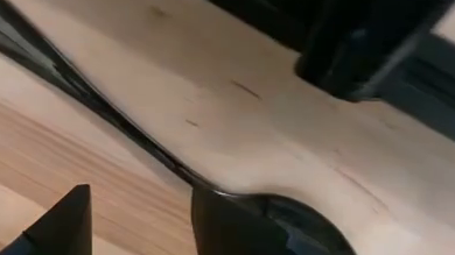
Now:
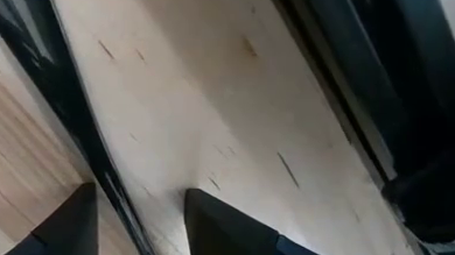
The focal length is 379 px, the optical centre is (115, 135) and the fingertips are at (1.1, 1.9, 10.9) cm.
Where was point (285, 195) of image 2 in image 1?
[252, 109]
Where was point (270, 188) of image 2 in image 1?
[238, 109]
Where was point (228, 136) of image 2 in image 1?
[187, 84]
